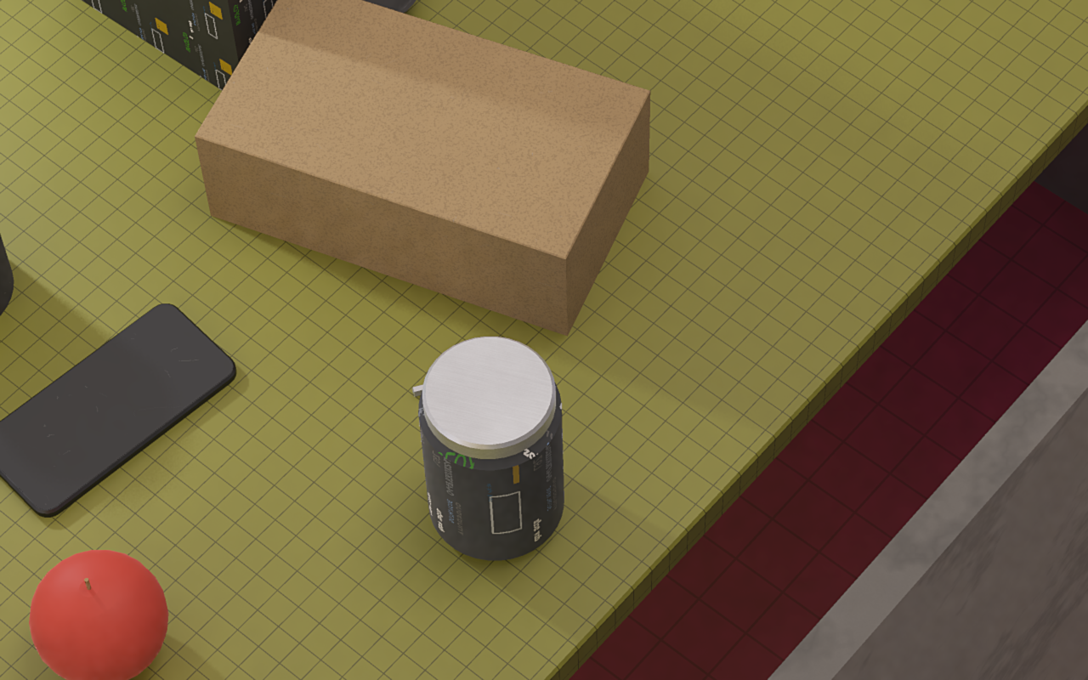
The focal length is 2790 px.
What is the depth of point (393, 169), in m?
1.757
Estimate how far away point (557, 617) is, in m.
1.679
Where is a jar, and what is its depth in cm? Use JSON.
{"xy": [492, 448], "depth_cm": 159.1}
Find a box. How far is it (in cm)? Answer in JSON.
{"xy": [427, 155], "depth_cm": 176.3}
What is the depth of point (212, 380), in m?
1.768
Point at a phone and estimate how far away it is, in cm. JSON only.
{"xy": [110, 408], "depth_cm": 175.8}
